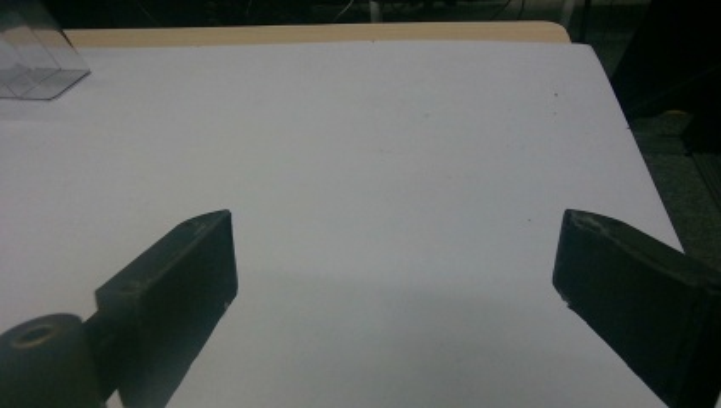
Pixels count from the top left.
the organizer at pixel (39, 65) distance from viewpoint (millimeters)	355
deeper of the surface at (374, 283) and the surface at (352, 109)	surface at (352, 109)
the surface at (223, 368) vs the surface at (397, 160) farther	surface at (397, 160)
less depth (the surface at (453, 194) vs the surface at (162, 250))	surface at (162, 250)
the surface at (500, 208) / the organizer at pixel (39, 65) distance (millimeters)	438
the surface at (500, 208) camera depth (millimeters)	216
Distance (the surface at (352, 109), the surface at (397, 160)) (millimeters)	72
